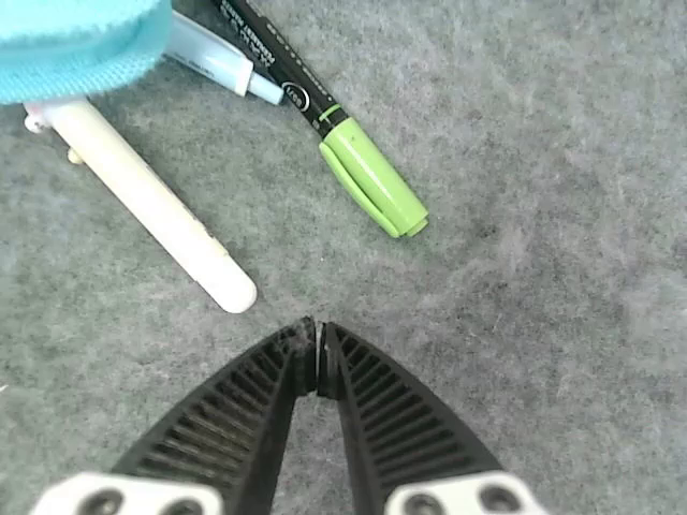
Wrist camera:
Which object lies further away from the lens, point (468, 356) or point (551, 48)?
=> Probably point (551, 48).
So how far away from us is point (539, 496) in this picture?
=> The camera is 150 mm from point (539, 496).
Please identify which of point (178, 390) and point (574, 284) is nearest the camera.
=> Point (178, 390).
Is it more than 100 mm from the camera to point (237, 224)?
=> yep
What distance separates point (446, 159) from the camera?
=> Maybe 165 mm.
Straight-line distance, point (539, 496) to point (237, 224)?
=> Approximately 125 mm.
